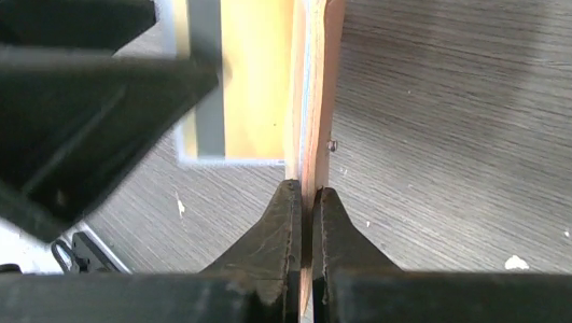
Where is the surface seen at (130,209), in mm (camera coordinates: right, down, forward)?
(-153, 47, 475)

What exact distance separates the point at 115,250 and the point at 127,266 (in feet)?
0.091

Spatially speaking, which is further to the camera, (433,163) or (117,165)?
(433,163)

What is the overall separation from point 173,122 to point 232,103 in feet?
0.083

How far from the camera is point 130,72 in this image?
16.6 cm

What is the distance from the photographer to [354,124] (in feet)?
0.869

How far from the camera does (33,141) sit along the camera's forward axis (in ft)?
0.521

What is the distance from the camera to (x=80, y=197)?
0.172m

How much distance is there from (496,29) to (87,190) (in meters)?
0.183

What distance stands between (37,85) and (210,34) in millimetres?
63

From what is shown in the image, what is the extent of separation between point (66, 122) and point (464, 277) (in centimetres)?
15.5

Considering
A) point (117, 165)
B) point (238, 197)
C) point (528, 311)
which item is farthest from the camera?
point (238, 197)

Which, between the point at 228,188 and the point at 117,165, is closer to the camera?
the point at 117,165

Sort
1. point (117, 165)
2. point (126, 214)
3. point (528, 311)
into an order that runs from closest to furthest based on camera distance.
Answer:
point (528, 311), point (117, 165), point (126, 214)

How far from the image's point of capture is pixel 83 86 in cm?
15.8

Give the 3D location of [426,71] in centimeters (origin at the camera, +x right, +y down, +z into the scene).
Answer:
(7.1, -4.6, 23.0)

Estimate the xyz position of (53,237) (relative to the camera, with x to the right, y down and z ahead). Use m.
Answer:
(-0.080, 0.026, 0.167)

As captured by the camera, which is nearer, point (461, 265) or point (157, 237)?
point (461, 265)

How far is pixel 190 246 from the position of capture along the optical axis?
1.318ft

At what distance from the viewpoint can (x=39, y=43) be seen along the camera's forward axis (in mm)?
232

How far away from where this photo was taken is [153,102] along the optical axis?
0.578 ft

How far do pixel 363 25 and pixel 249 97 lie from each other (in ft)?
0.321

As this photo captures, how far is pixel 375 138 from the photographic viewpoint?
256mm
